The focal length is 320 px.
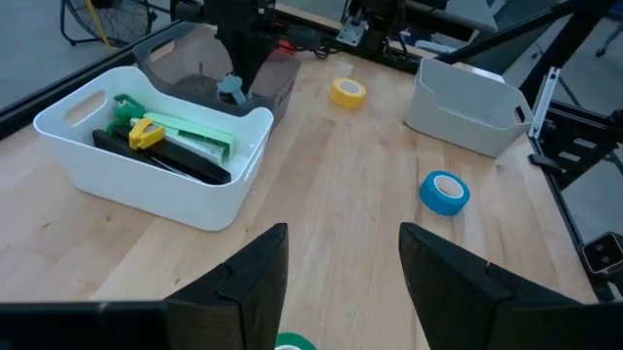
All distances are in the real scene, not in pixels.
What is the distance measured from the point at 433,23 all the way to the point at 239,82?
2.528 feet

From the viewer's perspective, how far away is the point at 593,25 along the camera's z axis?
1.928 feet

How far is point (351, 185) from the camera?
0.43 metres

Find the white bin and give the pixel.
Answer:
(155, 170)

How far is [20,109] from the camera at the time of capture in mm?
376

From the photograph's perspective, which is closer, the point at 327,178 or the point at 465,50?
the point at 327,178

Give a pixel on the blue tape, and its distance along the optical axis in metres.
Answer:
(445, 191), 0.427 metres

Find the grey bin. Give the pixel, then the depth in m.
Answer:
(209, 71), 0.529 m

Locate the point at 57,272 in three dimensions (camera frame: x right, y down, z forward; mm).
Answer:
(-223, 85, 276)

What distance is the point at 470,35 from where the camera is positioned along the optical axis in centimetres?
94.4

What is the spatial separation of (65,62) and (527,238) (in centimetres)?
245.3

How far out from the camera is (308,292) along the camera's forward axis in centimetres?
31.0

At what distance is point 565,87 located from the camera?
3.29 metres

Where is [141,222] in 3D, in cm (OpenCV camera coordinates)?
(-17.5, 4.9, 32.5)

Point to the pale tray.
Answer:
(466, 102)

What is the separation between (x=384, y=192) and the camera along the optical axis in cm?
43.3

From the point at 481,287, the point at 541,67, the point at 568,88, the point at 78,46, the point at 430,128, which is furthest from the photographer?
the point at 568,88

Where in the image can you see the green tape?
[290,342]

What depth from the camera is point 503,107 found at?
1.974ft

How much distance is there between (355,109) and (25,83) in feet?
6.66

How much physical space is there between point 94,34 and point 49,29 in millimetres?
358

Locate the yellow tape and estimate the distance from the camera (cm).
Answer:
(347, 92), 55.3 cm
